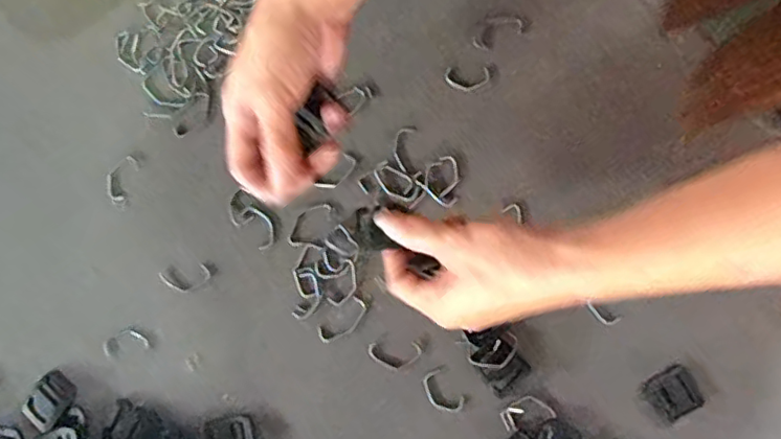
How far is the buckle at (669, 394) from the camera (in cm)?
41.7
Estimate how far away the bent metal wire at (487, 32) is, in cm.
46.6
